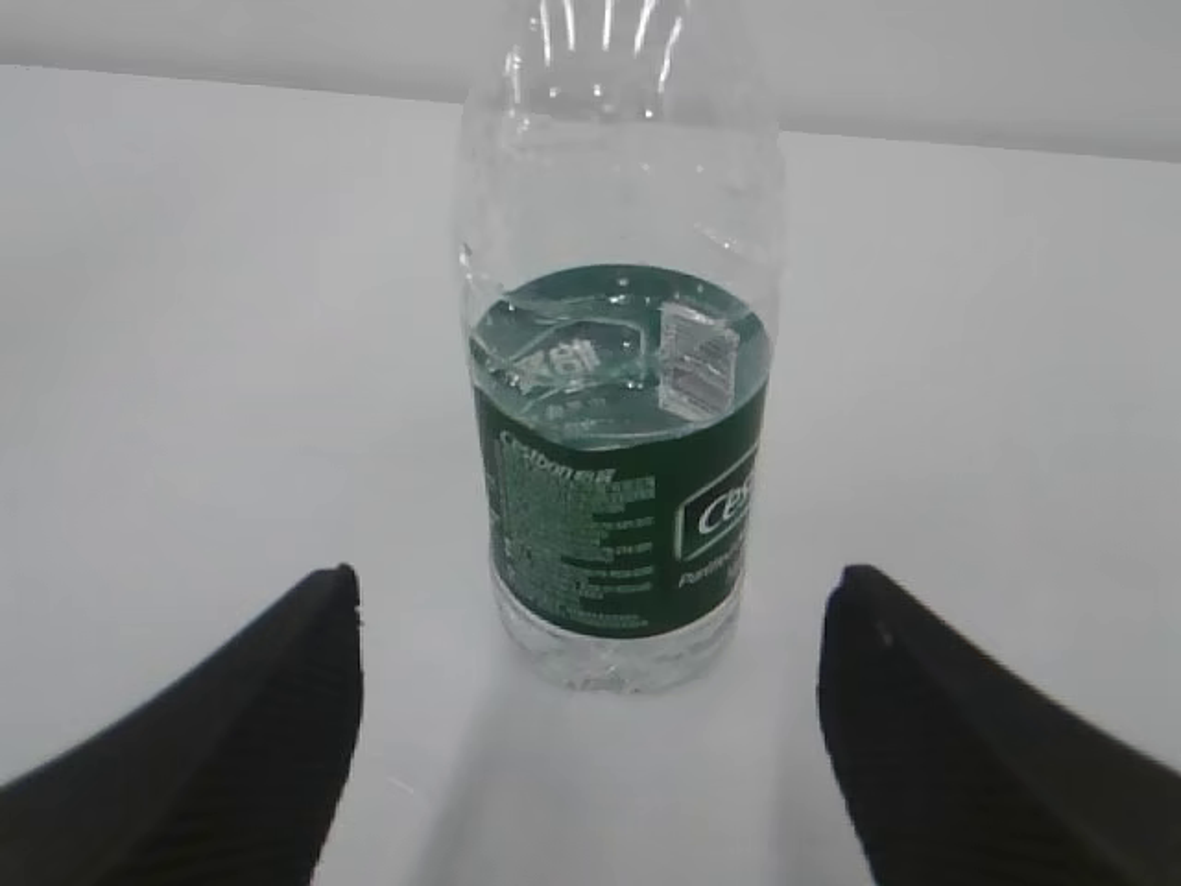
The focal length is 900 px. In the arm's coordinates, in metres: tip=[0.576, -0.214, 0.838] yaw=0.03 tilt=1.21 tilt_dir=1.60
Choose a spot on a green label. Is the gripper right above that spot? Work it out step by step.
Green label: pixel (617, 543)
Where the gripper would land: (579, 840)
Offset right in the image ≈ 0.006 m
Offset up in the image ≈ 0.032 m
Image right, in the arm's axes = (cos(yaw), sin(yaw)) = (cos(0.03), sin(0.03)) = (1.000, 0.030)
Image up, in the arm's axes = (-sin(yaw), cos(yaw)) = (-0.030, 1.000)
Move = offset right · image right + offset up · image up = 0.006 · (1.000, 0.030) + 0.032 · (-0.030, 1.000) = (0.005, 0.032) m
Target = tip + move = (0.576, -0.214) + (0.005, 0.032) = (0.581, -0.182) m
Distance to move = √(0.005² + 0.032²) = 0.032 m
Lined up (within 0.02 m)? 0.032 ≥ 0.02, so no
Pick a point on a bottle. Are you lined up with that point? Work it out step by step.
Bottle: pixel (620, 174)
Where the gripper would land: (579, 840)
Offset right in the image ≈ 0.022 m
Offset up in the image ≈ 0.291 m
Image right, in the arm's axes = (cos(yaw), sin(yaw)) = (cos(0.03), sin(0.03)) = (1.000, 0.030)
Image up, in the arm's axes = (-sin(yaw), cos(yaw)) = (-0.030, 1.000)
Move = offset right · image right + offset up · image up = 0.022 · (1.000, 0.030) + 0.291 · (-0.030, 1.000) = (0.013, 0.292) m
Target = tip + move = (0.576, -0.214) + (0.013, 0.292) = (0.589, 0.078) m
Distance to move = √(0.013² + 0.292²) = 0.292 m
Lined up (within 0.02 m)? 0.292 ≥ 0.02, so no
